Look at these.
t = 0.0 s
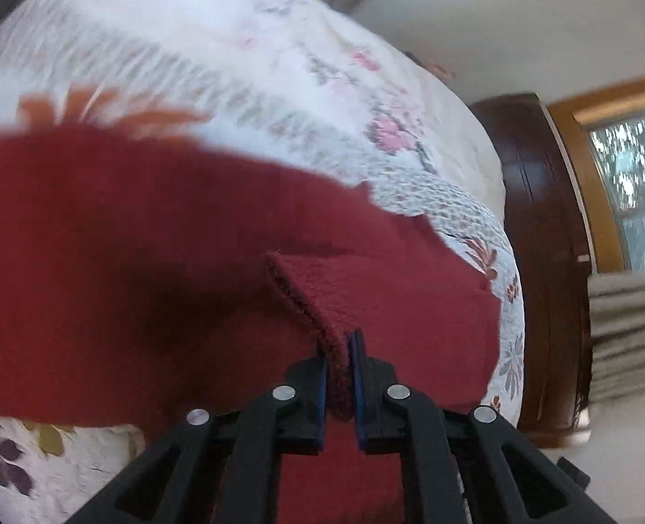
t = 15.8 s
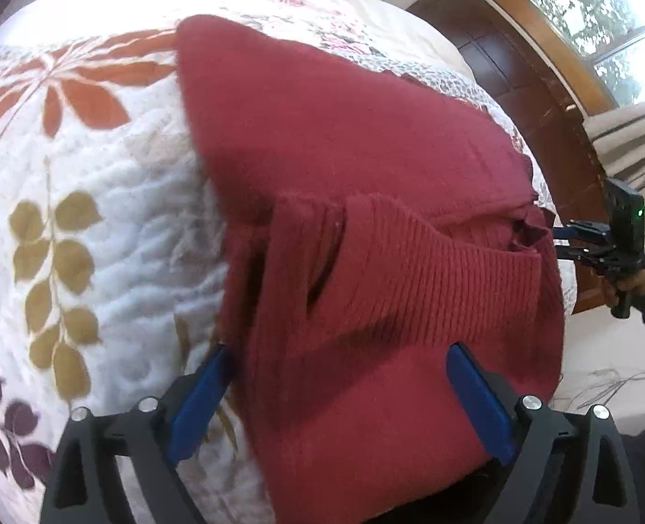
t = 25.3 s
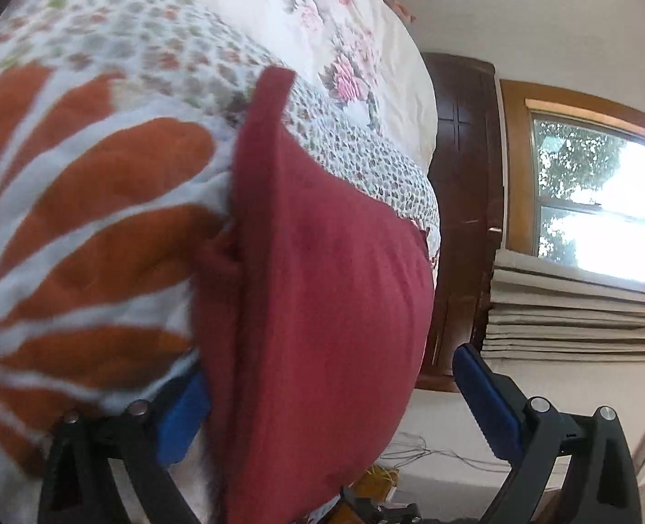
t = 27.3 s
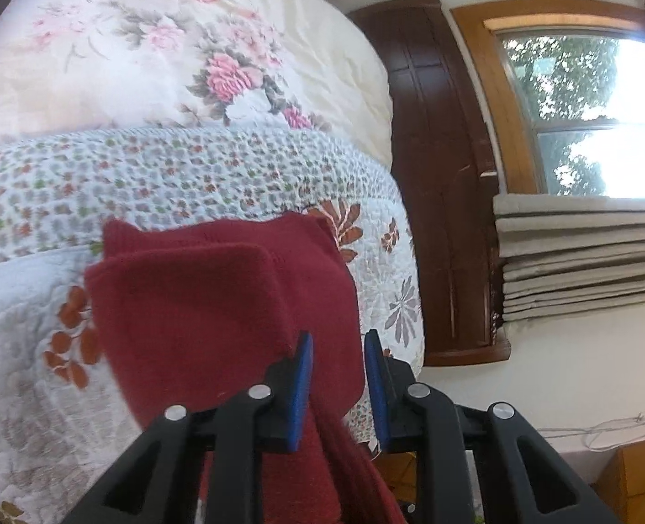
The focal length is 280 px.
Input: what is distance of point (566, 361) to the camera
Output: 34.7 in
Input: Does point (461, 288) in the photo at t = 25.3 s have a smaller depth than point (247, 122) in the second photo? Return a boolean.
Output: false
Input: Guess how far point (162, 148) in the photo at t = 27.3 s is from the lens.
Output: 12.3 in
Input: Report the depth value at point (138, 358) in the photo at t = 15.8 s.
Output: 3.9 in
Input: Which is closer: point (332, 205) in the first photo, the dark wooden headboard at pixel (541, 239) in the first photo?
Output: point (332, 205) in the first photo
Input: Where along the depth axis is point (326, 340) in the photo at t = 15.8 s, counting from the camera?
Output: 5.2 in
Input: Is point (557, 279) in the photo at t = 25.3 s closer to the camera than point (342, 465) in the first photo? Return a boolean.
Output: false
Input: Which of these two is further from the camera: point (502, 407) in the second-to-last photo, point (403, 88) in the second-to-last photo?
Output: point (403, 88) in the second-to-last photo
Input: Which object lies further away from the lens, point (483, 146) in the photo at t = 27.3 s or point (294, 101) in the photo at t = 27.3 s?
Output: point (483, 146) in the photo at t = 27.3 s
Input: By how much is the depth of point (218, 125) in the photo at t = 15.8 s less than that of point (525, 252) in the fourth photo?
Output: 29.0 in
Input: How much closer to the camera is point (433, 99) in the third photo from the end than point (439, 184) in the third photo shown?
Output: 40.9 in
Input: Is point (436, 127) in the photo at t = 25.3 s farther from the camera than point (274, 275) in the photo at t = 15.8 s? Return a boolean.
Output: true
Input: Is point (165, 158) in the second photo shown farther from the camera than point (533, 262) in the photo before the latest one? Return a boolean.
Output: false
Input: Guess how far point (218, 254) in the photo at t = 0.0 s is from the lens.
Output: 5.8 in
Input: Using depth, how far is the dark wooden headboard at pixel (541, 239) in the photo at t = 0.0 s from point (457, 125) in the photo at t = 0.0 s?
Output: 25.0 in
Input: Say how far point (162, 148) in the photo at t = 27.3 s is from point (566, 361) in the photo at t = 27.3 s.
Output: 63.1 in
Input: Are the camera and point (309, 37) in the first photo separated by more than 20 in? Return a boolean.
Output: true
